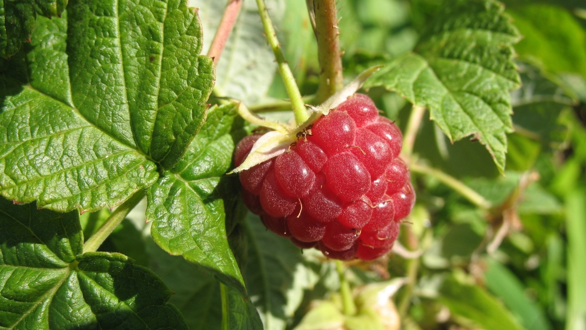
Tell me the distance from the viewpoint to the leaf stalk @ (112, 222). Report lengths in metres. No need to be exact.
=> About 0.08 metres.
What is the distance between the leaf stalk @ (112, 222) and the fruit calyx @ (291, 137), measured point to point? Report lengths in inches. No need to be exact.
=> Roughly 1 inch.
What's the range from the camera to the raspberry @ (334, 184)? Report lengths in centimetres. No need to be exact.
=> Approximately 7 centimetres.
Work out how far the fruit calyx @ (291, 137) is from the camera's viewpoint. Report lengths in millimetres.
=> I'd estimate 76 millimetres.
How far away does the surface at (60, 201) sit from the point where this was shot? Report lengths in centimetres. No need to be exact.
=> Roughly 7 centimetres from the viewpoint.
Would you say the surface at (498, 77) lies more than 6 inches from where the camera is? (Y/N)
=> N
